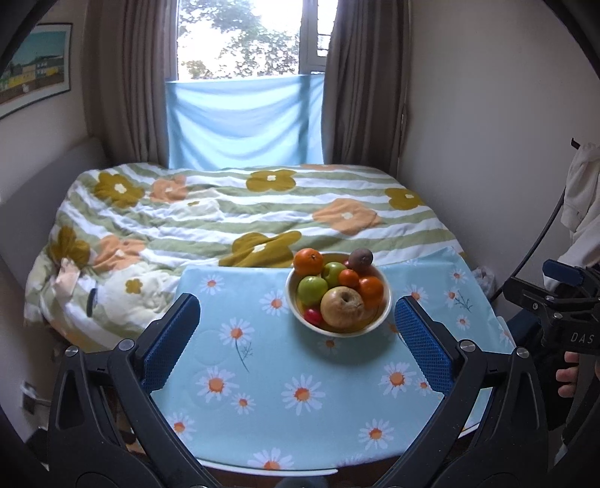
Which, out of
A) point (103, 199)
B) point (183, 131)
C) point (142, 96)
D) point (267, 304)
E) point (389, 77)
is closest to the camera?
point (267, 304)

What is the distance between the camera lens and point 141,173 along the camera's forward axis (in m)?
1.191

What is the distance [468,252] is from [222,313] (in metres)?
1.118

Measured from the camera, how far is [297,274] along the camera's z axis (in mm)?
451

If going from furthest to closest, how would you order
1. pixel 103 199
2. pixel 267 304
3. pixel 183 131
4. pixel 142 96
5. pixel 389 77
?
pixel 183 131 → pixel 389 77 → pixel 142 96 → pixel 103 199 → pixel 267 304

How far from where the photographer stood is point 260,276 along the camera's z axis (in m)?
0.478

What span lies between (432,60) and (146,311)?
178.8 cm

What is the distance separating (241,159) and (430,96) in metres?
1.339

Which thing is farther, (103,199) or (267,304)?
(103,199)

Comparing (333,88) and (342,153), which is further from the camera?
(342,153)

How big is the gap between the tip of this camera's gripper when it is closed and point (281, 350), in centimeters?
27.1

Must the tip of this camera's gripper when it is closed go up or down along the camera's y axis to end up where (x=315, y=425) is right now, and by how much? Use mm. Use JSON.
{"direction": "down", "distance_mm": 244}

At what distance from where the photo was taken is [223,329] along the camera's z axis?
0.369 m

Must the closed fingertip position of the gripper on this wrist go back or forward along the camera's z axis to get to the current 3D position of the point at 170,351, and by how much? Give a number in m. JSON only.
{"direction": "back", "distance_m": 0.057}

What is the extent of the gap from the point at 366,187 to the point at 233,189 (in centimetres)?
71.0

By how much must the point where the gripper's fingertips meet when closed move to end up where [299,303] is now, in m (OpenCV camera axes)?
(0.002, 0.103, 0.282)

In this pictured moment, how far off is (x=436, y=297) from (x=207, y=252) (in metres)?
0.741

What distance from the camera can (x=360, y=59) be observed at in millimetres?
1122

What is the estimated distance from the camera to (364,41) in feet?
3.401

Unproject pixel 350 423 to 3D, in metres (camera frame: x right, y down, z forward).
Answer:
(0.075, 0.280, 0.239)

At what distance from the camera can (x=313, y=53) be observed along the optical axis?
1239mm

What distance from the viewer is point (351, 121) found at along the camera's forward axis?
1.398 m

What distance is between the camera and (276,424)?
0.239m

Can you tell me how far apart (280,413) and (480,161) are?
116.9cm

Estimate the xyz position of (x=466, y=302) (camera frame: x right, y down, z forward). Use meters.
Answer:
(0.381, 0.166, 0.404)

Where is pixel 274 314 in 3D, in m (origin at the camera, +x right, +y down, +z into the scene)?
(-0.044, 0.155, 0.403)
